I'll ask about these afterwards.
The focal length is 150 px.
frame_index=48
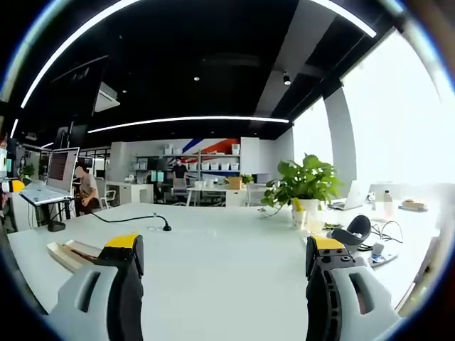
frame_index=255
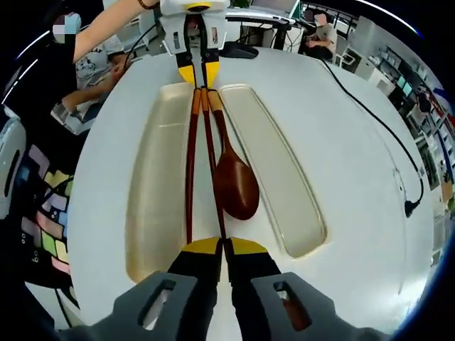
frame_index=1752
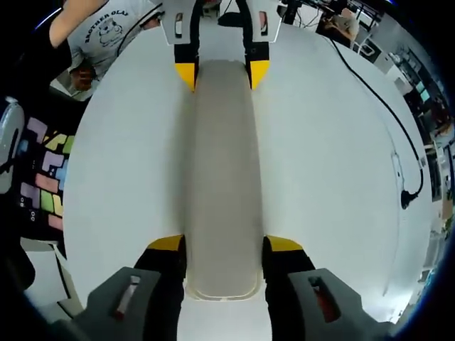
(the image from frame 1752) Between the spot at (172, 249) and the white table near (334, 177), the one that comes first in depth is the spot at (172, 249).
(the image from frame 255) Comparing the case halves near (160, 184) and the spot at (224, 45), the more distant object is the spot at (224, 45).
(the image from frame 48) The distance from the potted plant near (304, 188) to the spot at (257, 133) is 16 feet.
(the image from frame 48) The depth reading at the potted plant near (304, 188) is 2 feet.
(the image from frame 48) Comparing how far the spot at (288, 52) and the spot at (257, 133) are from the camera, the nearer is the spot at (288, 52).
